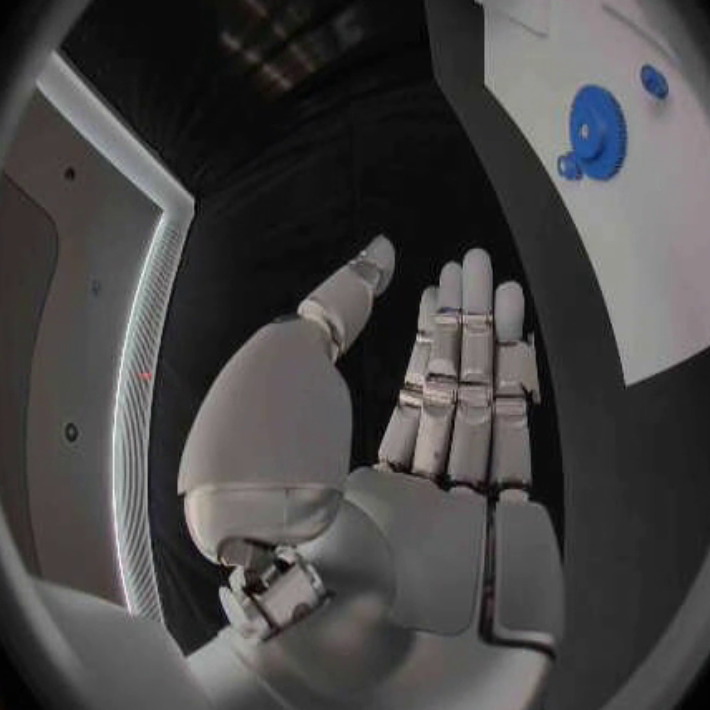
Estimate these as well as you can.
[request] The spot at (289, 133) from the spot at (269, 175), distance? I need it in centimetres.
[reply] 29
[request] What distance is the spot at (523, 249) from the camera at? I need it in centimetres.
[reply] 28
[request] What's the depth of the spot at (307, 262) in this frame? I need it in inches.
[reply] 30
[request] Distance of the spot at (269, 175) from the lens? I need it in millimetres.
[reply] 1026
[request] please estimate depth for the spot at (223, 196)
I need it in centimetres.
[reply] 119
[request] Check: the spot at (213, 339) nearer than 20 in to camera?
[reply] no
